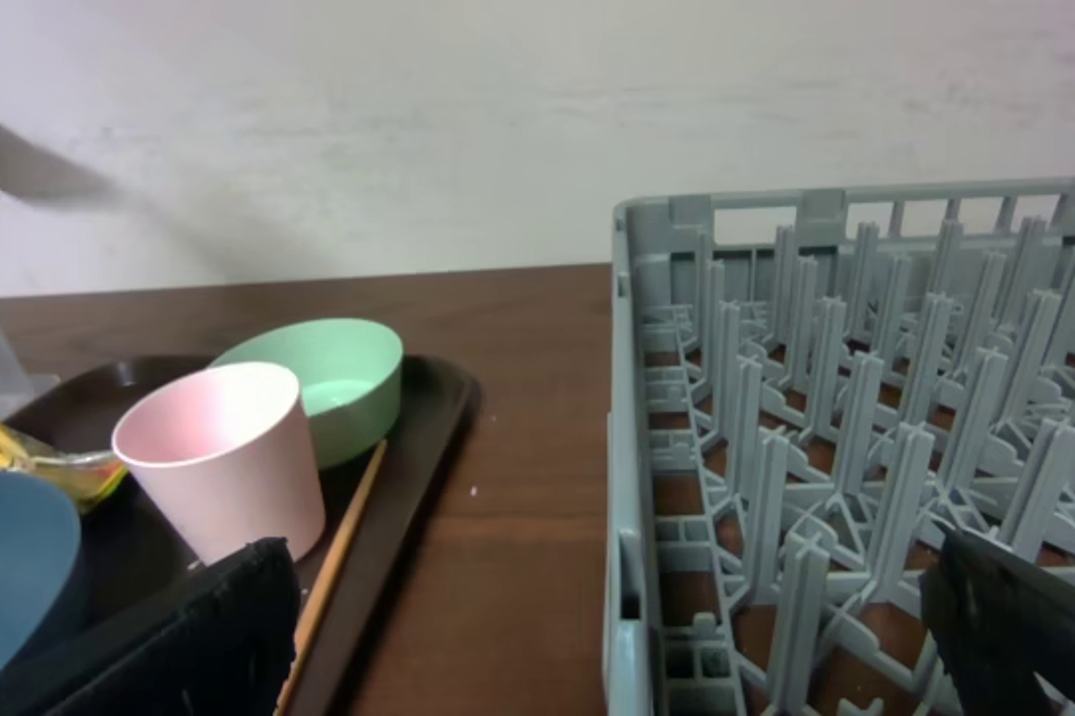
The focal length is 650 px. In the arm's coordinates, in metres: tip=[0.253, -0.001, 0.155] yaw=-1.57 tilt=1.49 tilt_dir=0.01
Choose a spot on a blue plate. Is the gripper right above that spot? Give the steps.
Blue plate: pixel (24, 520)
Spot straight below the gripper: below the image
Error right in the image ~ -0.277 m
Error up in the image ~ 0.151 m
Image right, in the arm's axes = (cos(yaw), sin(yaw)) = (cos(-1.57), sin(-1.57)) = (0.001, -1.000)
Image up, in the arm's axes = (-sin(yaw), cos(yaw)) = (1.000, 0.001)
Move = error right * image right + error up * image up = -0.277 * (0.001, -1.000) + 0.151 * (1.000, 0.001) = (0.151, 0.277) m
New position = tip + move = (0.253, -0.001) + (0.151, 0.277) = (0.404, 0.276) m
Distance to move = sqrt(0.151**2 + 0.277**2) = 0.315 m
Lined up (within 0.02 m)? 0.315 >= 0.02, so no
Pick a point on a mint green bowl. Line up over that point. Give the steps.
Mint green bowl: pixel (339, 351)
Spot straight below the gripper: below the image
Error right in the image ~ -0.190 m
Error up in the image ~ 0.312 m
Image right, in the arm's axes = (cos(yaw), sin(yaw)) = (cos(-1.57), sin(-1.57)) = (0.001, -1.000)
Image up, in the arm's axes = (-sin(yaw), cos(yaw)) = (1.000, 0.001)
Move = error right * image right + error up * image up = -0.190 * (0.001, -1.000) + 0.312 * (1.000, 0.001) = (0.312, 0.190) m
New position = tip + move = (0.253, -0.001) + (0.312, 0.190) = (0.565, 0.189) m
Distance to move = sqrt(0.312**2 + 0.190**2) = 0.365 m
Already lined up (within 0.02 m)? 0.365 >= 0.02, so no
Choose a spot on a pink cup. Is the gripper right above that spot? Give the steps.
Pink cup: pixel (223, 454)
Spot straight below the gripper: below the image
Error right in the image ~ -0.156 m
Error up in the image ~ 0.134 m
Image right, in the arm's axes = (cos(yaw), sin(yaw)) = (cos(-1.57), sin(-1.57)) = (0.001, -1.000)
Image up, in the arm's axes = (-sin(yaw), cos(yaw)) = (1.000, 0.001)
Move = error right * image right + error up * image up = -0.156 * (0.001, -1.000) + 0.134 * (1.000, 0.001) = (0.134, 0.156) m
New position = tip + move = (0.253, -0.001) + (0.134, 0.156) = (0.387, 0.155) m
Distance to move = sqrt(0.134**2 + 0.156**2) = 0.206 m
Lined up (within 0.02 m)? 0.206 >= 0.02, so no
